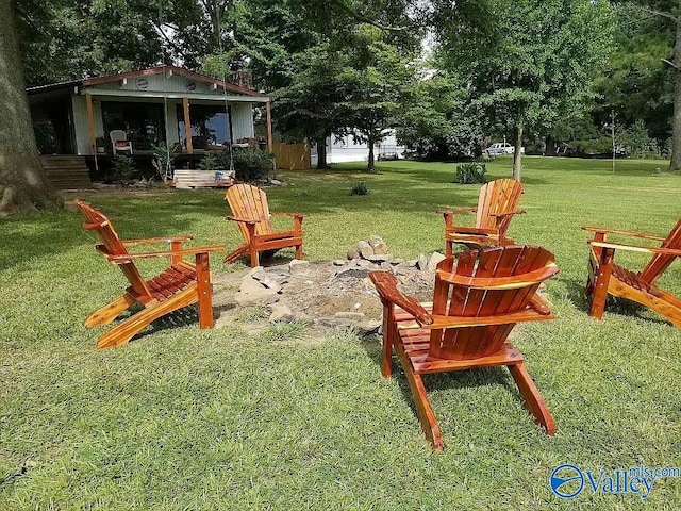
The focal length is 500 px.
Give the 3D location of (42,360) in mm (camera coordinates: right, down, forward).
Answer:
(-1885, 662, 3135)

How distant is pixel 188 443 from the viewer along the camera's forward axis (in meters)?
2.26

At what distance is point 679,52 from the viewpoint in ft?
67.4

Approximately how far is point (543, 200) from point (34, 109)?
18340mm

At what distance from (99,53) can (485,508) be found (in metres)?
26.8

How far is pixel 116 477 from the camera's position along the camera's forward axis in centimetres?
204

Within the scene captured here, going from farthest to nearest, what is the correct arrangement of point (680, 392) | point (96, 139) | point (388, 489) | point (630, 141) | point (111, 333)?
point (630, 141), point (96, 139), point (111, 333), point (680, 392), point (388, 489)

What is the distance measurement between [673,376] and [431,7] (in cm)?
1022

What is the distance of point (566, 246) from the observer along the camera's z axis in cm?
650

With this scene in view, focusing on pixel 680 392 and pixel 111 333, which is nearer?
pixel 680 392

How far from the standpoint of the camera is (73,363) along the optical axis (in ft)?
10.1

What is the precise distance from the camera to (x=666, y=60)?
2100 cm

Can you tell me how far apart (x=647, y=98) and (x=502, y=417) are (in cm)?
2742

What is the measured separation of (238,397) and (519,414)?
1.45 metres

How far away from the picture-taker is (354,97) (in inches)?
770

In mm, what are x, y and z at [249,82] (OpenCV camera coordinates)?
(-3992, -7587, 21781)

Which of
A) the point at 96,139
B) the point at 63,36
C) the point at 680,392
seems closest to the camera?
the point at 680,392

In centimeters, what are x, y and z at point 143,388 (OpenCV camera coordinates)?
(-110, 74, 277)

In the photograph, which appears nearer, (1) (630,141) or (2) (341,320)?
(2) (341,320)

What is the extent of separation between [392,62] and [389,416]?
18.3 metres

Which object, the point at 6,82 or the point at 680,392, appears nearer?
the point at 680,392

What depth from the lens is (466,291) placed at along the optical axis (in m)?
2.21

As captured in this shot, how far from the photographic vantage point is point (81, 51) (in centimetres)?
2362
